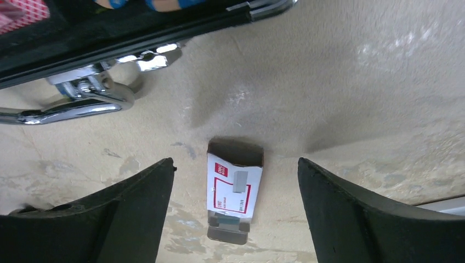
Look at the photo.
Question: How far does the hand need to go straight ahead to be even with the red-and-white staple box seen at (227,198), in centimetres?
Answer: 0.6 centimetres

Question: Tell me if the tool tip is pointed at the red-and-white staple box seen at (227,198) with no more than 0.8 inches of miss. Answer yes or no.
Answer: no

